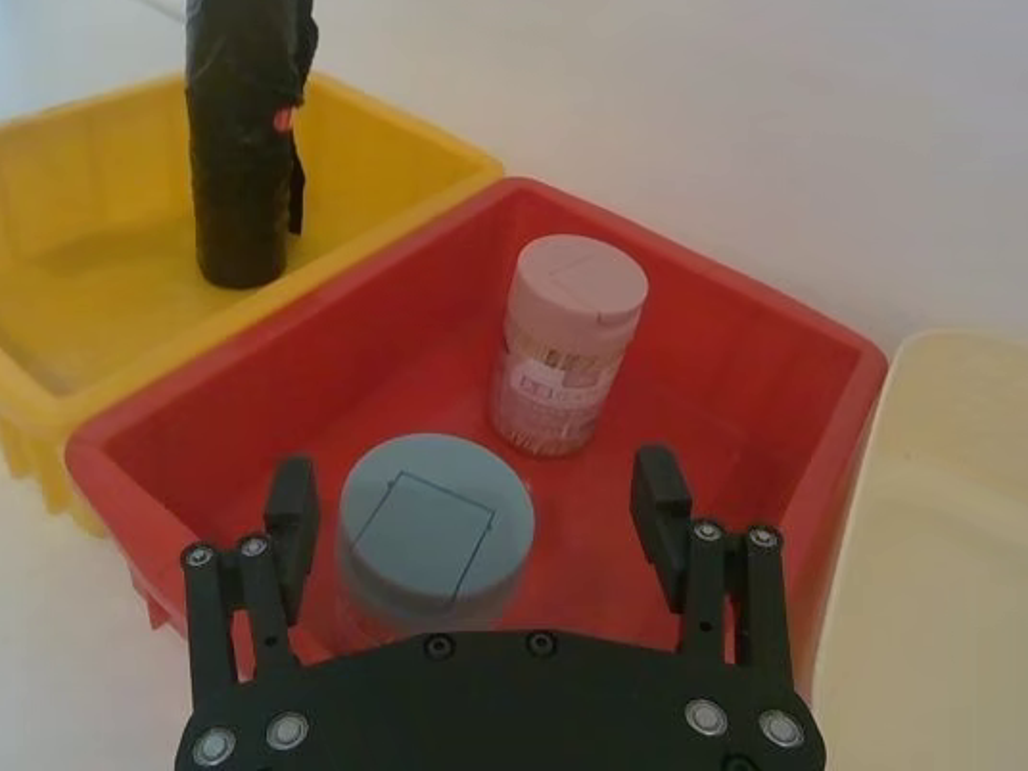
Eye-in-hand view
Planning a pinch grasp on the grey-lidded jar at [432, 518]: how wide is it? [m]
0.048m

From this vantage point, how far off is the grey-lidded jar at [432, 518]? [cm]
18.6cm

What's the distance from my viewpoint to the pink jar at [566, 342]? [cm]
27.3cm

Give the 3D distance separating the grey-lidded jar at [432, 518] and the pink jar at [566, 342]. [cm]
10.7cm

